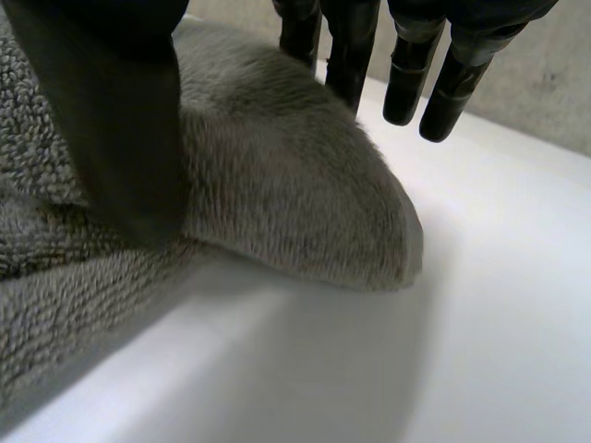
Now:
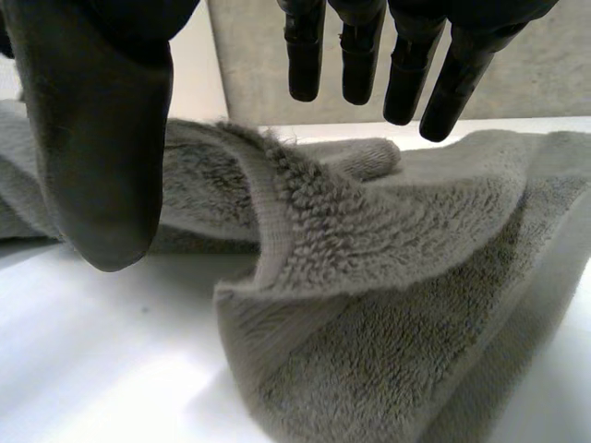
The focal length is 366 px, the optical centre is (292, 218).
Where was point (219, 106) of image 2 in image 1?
out of view
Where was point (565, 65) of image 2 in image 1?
[500, 65]
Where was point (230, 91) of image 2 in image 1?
out of view
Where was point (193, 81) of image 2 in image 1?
out of view
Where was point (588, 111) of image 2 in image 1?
[502, 120]
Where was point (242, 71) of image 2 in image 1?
out of view
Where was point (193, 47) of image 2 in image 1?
out of view
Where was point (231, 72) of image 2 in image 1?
out of view
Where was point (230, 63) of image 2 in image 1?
out of view
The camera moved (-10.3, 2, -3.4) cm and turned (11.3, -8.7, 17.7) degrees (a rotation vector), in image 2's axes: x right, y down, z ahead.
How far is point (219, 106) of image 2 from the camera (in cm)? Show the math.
In image 1: out of view, so can't triangulate
Depth ≈ 92.9 cm
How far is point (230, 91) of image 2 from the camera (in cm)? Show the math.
In image 1: out of view, so can't triangulate
Depth ≈ 94.3 cm
